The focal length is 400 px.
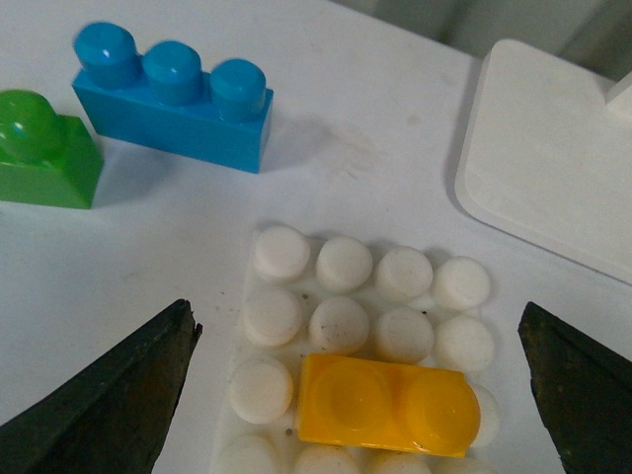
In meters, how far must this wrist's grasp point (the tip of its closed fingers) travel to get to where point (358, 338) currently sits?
0.08

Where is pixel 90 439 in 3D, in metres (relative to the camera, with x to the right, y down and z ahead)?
(-0.036, 0.032, 0.063)

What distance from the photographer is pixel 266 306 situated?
0.18 meters

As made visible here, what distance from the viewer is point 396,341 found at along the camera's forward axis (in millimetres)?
181

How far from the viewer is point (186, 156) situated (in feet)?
0.75

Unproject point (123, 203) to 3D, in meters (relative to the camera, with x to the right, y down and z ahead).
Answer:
(-0.102, -0.021, 0.210)

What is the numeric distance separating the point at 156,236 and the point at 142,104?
2.61 inches

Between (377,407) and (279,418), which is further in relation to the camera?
(279,418)

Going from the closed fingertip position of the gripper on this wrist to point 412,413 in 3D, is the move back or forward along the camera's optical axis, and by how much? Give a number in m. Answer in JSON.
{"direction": "forward", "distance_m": 0.034}

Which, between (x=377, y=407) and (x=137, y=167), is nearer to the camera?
(x=377, y=407)

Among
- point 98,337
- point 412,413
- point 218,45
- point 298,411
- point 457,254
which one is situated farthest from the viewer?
point 218,45

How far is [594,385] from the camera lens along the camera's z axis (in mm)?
77

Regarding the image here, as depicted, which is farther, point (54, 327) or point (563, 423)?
point (54, 327)

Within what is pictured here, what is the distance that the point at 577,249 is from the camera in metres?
0.24

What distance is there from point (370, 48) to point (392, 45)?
0.02 meters

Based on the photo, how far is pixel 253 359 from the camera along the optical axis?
170mm

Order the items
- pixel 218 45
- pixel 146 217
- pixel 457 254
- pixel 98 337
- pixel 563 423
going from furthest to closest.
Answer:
pixel 218 45, pixel 457 254, pixel 146 217, pixel 98 337, pixel 563 423

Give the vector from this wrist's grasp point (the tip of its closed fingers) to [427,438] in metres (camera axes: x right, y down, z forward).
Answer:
(0.028, 0.048, 0.031)

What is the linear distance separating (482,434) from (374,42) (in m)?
0.28

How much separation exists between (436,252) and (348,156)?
8.2 centimetres

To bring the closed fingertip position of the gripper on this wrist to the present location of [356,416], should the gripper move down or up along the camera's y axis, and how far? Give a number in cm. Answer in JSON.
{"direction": "down", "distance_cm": 4.1}

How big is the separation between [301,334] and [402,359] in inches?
1.87

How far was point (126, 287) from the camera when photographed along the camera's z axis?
7.55 inches

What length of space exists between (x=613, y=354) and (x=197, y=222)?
0.608 ft

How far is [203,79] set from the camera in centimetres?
19.6

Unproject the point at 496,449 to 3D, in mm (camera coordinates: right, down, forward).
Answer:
(89, 101, 191)

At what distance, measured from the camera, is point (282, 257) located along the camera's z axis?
188 mm
